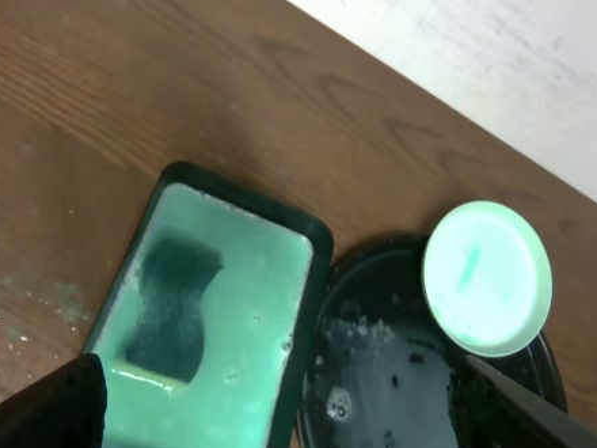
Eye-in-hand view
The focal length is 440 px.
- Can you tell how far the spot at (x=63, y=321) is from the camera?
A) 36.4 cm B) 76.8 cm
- A
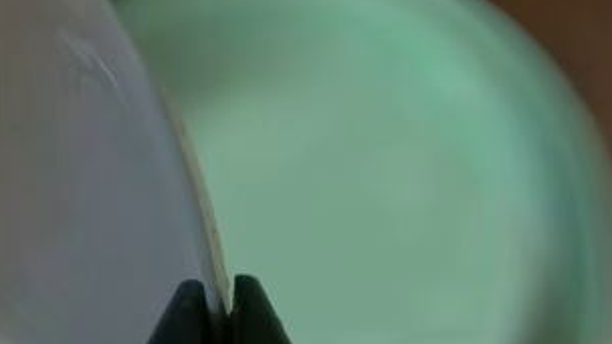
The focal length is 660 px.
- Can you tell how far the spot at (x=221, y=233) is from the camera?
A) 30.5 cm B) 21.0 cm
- B
